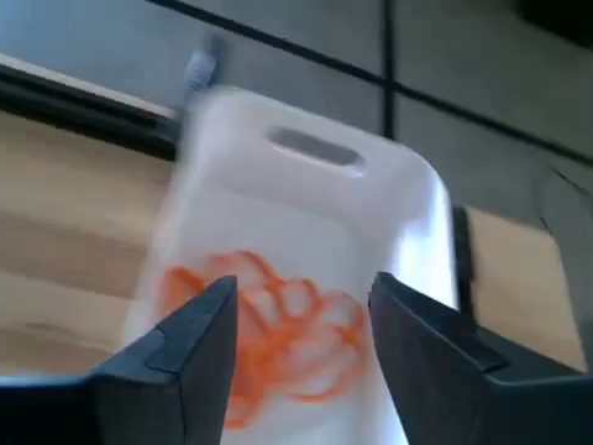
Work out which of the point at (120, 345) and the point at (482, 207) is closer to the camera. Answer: Closer: the point at (120, 345)
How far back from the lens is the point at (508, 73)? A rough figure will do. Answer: 228 cm or so.
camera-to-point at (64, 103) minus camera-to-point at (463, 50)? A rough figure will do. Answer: Depth difference is -199 cm.
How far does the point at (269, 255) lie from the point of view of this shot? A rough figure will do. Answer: It's roughly 25 cm from the lens.
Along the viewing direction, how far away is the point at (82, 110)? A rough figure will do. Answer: The depth is 24 cm.
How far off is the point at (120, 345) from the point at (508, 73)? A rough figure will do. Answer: I'd say 259 cm.
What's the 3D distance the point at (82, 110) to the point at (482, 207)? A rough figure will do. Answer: Estimated: 171 cm.
